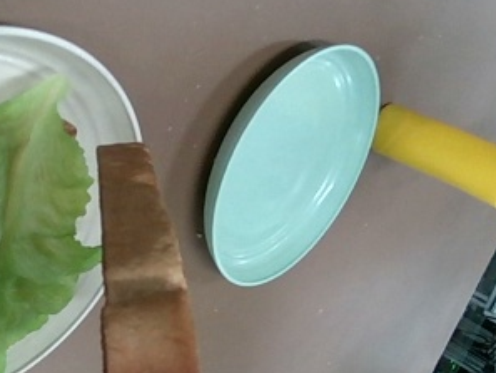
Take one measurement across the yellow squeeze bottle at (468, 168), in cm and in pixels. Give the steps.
Physical size: about 4.4 cm
Opposite edges: (458, 187), (484, 140)
Size in the image = sqrt((484 - 458)^2 + (187 - 140)^2) = 54 px
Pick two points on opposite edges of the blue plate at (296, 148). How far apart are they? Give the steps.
Physical size: about 19.5 cm
Opposite edges: (230, 280), (347, 45)
Size in the image = sqrt((347 - 230)^2 + (280 - 45)^2) = 263 px
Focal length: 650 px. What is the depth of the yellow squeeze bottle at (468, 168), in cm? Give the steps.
Depth = focal length * physical size / size in the image = 650 * 4.4 / 54 = 53.0 cm
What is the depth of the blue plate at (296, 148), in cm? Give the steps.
Depth = focal length * physical size / size in the image = 650 * 19.5 / 263 = 48.2 cm
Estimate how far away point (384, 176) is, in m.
0.699
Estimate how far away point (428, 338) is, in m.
1.306
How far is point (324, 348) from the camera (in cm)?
84.2
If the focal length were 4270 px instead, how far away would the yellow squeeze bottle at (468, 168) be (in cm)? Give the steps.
Depth = focal length * physical size / size in the image = 4270 * 4.4 / 54 = 347.9 cm
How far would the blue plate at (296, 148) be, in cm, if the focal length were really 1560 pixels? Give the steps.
Depth = focal length * physical size / size in the image = 1560 * 19.5 / 263 = 115.7 cm
